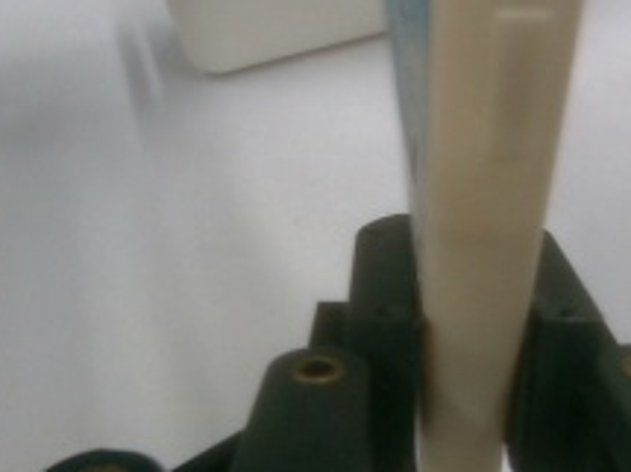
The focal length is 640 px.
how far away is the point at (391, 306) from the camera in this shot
Around 0.078 m
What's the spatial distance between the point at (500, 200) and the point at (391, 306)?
Around 0.020 m
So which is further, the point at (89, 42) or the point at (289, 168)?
The point at (89, 42)
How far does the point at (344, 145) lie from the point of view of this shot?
Around 0.294 m
